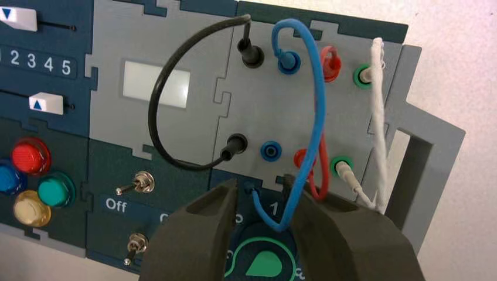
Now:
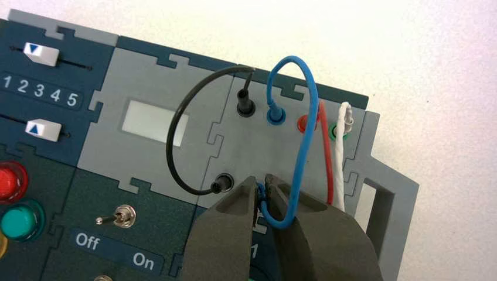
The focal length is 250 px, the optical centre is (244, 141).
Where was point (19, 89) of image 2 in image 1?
[12, 62]
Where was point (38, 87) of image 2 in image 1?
[30, 57]
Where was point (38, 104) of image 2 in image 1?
[35, 76]
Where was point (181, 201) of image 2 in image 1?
[196, 164]
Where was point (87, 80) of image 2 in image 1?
[75, 43]
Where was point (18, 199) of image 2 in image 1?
[46, 172]
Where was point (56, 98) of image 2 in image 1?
[50, 68]
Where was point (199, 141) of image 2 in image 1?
[205, 101]
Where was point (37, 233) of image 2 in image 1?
[72, 200]
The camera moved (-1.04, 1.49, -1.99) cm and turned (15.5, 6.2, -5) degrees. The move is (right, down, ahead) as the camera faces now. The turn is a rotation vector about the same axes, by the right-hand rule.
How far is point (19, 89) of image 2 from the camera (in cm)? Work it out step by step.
Match in image 1: (12, 62)
Lens distortion: small
Corrected for the turn = (12, 62) rotated by (-15.5, -6.2, 5) degrees = (-22, 106)
Parallax in x = -22 − 19 = -41 px
Pixels from centre = -22 − 244 = -266 px
Depth = (focal length × move right − pixels from centre × move ahead) / parallax = (250 × (-1.04) − (-266) × (-1.99)) / (-41) = (-260 − 529.34) / (-41) = -789.34 / (-41) = 19.3 cm
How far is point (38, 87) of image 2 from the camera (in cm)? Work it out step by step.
Match in image 1: (30, 57)
Lens distortion: small
Corrected for the turn = (30, 57) rotated by (-15.5, -6.2, 5) degrees = (1, 103)
Parallax in x = 1 − 38 = -37 px
Pixels from centre = 1 − 244 = -243 px
Depth = (focal length × move right − pixels from centre × move ahead) / parallax = (250 × (-1.04) − (-243) × (-1.99)) / (-37) = (-260 − 483.57) / (-37) = -743.57 / (-37) = 20.1 cm
